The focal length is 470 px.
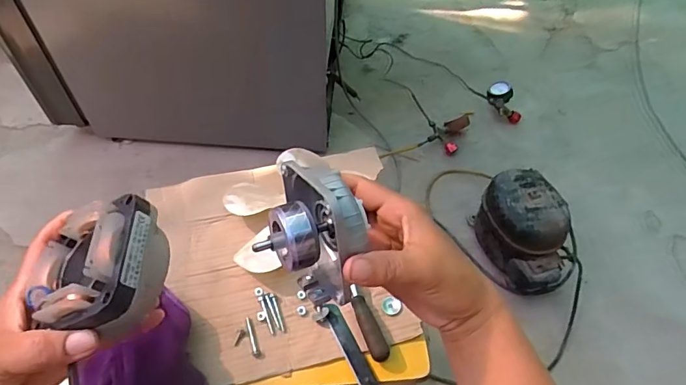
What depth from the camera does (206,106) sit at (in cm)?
117.1

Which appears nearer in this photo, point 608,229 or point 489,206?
point 489,206

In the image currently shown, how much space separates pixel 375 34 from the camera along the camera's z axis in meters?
1.481

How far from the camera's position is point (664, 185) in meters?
1.070

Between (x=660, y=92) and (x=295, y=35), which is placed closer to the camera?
(x=295, y=35)

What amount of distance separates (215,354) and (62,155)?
3.157ft

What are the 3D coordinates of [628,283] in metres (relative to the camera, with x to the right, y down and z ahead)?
(0.606, 0.193, 1.003)

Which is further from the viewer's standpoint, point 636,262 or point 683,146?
point 683,146

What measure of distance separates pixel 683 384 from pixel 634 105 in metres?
0.690

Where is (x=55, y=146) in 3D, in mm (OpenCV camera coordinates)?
(-745, -121, 1224)

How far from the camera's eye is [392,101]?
1283mm

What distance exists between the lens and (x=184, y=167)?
116.7 centimetres

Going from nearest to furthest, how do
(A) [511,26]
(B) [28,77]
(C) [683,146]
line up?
(B) [28,77], (C) [683,146], (A) [511,26]

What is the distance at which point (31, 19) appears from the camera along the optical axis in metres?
0.948

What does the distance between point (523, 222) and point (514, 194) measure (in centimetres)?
6.1

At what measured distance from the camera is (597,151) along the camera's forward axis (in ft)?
3.894

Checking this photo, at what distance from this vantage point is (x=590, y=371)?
2.959 ft

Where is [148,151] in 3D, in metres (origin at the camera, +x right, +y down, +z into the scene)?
(-0.495, -0.105, 1.203)

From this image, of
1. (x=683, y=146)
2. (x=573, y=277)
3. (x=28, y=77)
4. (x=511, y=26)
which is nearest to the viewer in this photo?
(x=573, y=277)

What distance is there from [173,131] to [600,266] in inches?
41.94

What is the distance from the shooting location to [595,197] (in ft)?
3.729

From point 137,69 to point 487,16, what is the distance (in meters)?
1.053

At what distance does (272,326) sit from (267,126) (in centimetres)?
74.6
